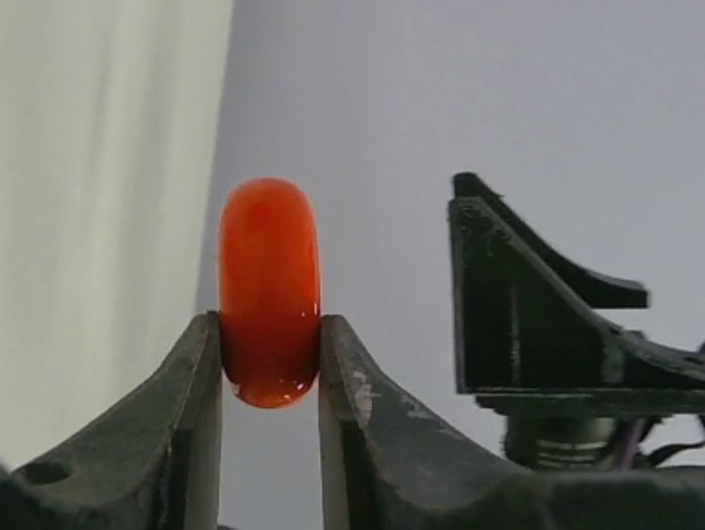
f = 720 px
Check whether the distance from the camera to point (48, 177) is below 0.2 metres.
no
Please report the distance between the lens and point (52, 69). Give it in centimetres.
29.7 centimetres
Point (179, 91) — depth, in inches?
21.3 inches
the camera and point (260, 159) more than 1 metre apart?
no
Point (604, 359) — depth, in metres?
0.299 metres
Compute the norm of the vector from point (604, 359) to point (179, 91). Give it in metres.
0.379 metres
